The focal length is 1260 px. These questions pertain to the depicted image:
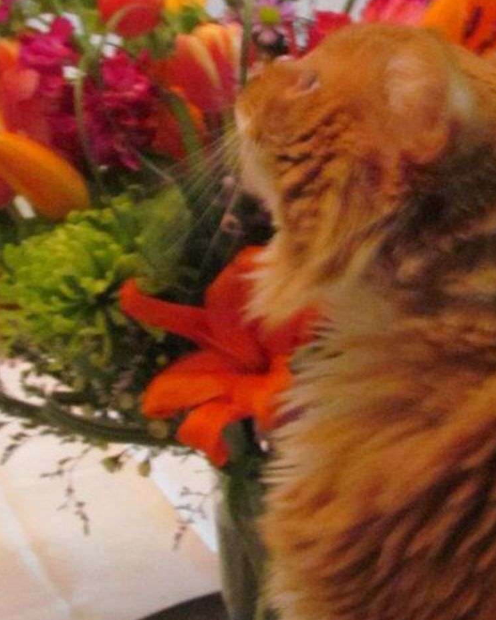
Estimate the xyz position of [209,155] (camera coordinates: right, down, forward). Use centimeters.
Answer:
(-2, -9, 75)

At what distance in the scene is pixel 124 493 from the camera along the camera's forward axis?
4.25 ft

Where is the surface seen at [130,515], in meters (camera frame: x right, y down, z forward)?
(-0.11, 0.20, 1.26)

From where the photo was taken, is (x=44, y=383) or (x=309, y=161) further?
(x=44, y=383)

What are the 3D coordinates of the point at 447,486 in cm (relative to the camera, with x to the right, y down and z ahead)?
(9, 8, 60)

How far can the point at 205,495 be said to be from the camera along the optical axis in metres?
1.08

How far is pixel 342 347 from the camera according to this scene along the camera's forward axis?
66cm

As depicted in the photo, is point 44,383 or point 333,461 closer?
point 333,461

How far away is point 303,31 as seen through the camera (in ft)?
2.53

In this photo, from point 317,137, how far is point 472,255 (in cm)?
11

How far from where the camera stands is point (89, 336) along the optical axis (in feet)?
2.44

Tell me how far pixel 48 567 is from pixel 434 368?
2.15ft

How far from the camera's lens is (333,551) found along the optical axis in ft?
2.06

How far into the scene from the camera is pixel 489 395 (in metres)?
0.59

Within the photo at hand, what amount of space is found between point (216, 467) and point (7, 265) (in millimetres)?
177

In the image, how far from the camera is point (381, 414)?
634mm

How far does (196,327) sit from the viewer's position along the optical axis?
73 cm

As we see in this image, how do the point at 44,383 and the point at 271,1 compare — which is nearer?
the point at 271,1

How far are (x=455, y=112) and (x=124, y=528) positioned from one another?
0.76m

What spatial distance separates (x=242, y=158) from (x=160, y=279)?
0.09 meters

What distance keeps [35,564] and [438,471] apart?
0.67 meters
